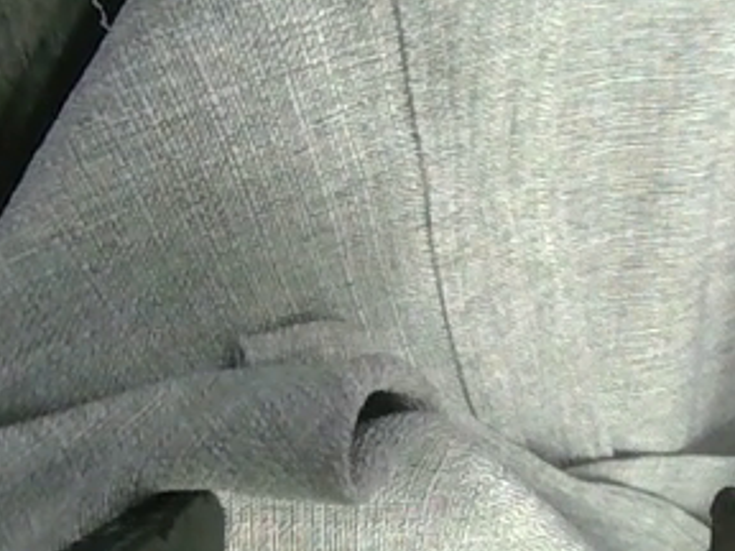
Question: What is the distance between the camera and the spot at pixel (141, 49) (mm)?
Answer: 148 mm

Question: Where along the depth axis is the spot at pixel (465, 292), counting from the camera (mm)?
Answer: 198 mm

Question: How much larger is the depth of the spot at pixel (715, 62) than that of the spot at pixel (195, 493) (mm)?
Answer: 86 mm

